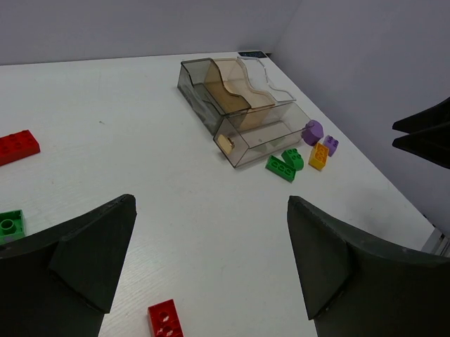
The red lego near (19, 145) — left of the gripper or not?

Yes.

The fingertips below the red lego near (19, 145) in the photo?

Yes.

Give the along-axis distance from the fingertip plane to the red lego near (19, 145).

7.4in.

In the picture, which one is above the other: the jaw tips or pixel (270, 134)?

Pixel (270, 134).

